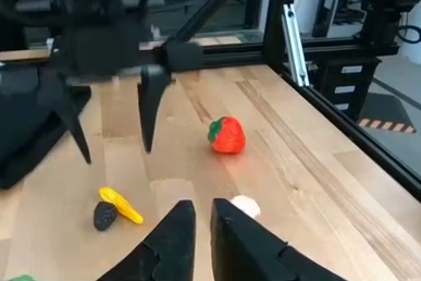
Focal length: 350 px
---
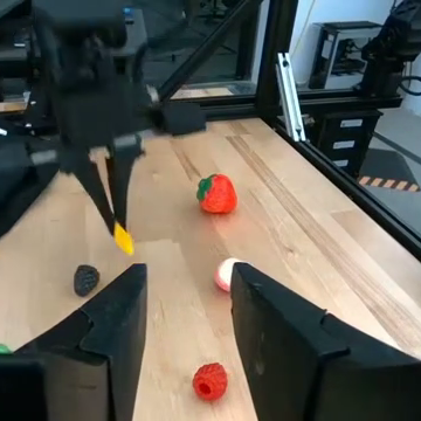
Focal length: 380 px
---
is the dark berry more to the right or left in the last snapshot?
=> left
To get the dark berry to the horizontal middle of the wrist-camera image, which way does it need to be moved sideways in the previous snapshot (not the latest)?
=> right
